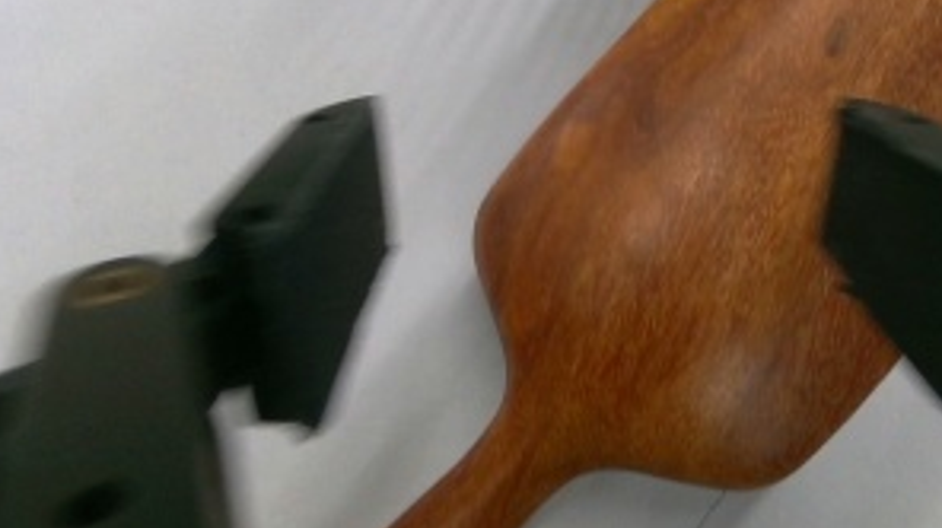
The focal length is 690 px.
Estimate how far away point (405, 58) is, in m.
0.174
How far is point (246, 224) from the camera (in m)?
0.074
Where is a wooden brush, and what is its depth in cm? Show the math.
Location: (781, 195)
Opposite edges: (525, 143), (851, 413)
Span in the image = √((851 − 525)² + (413 − 143)²) = 423 px
Physical span ≈ 8.1 cm
Depth = focal length × physical span ÷ span in the image = 690 × 8.1 ÷ 423 = 13.2 cm
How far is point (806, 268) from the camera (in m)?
0.125
